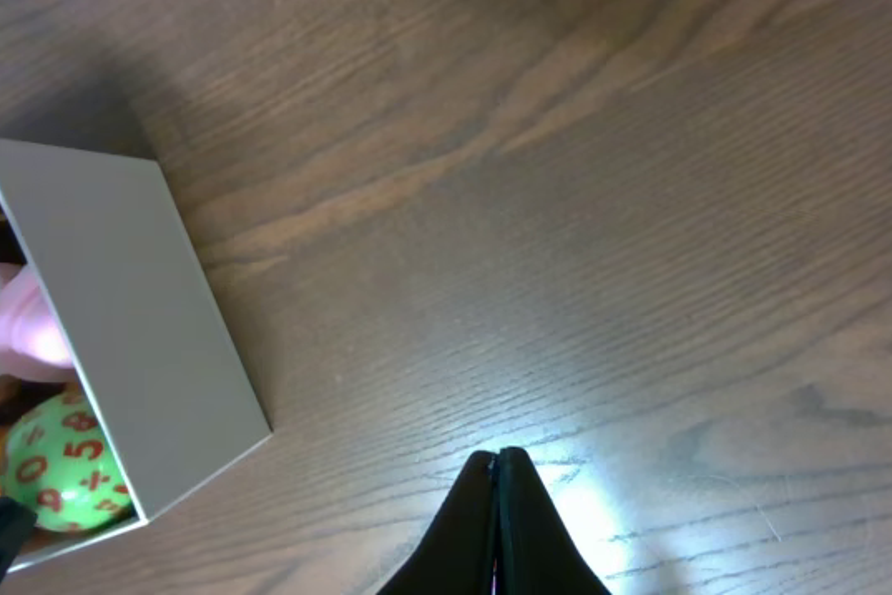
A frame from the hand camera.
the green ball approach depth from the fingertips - 11.7cm
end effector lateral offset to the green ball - 19.9cm left
